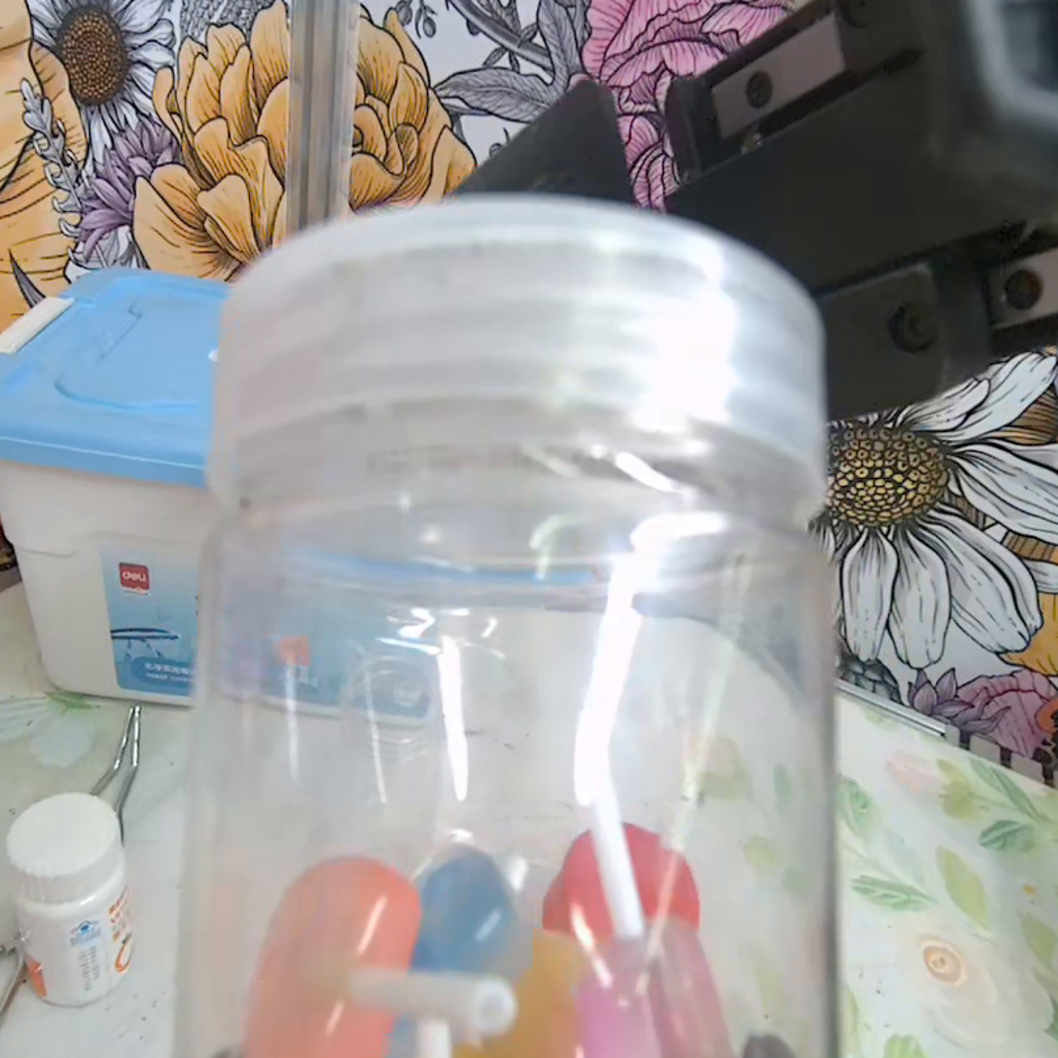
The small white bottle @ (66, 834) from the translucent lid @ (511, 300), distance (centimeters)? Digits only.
36.9

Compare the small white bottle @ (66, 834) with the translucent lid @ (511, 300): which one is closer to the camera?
translucent lid

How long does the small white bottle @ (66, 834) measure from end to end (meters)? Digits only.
0.088

